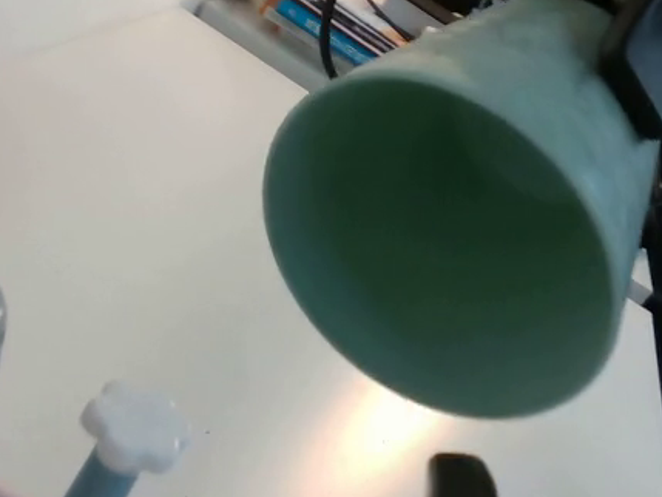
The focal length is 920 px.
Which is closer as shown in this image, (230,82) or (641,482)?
(641,482)

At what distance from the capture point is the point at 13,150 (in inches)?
24.77

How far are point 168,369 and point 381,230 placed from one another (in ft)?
0.980

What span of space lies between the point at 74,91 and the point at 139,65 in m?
0.113

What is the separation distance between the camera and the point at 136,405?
0.948ft

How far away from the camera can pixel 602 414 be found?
0.730 metres

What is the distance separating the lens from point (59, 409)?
45.6cm

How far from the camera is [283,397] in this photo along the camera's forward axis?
54.8 cm

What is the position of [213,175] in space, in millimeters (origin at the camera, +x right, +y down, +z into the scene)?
(-93, -58, 737)

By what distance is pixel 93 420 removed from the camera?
0.280 metres

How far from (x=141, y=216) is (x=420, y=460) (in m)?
0.251

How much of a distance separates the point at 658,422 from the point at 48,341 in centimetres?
51.5

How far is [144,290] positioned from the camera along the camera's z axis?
1.865 ft

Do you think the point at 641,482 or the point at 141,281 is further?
the point at 641,482

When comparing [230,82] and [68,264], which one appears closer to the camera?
[68,264]

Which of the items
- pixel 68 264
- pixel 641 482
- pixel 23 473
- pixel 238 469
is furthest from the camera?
pixel 641 482

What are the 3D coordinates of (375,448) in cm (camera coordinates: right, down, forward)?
(2.7, 12.0, 55.1)

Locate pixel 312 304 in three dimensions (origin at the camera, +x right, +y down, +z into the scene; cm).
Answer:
(-0.5, 1.4, 23.5)

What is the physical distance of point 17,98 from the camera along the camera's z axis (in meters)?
0.689

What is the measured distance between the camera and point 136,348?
1.709 ft

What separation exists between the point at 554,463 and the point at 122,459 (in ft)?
1.408

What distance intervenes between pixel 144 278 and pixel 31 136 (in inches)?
6.06

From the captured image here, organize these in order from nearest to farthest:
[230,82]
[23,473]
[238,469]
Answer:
1. [23,473]
2. [238,469]
3. [230,82]
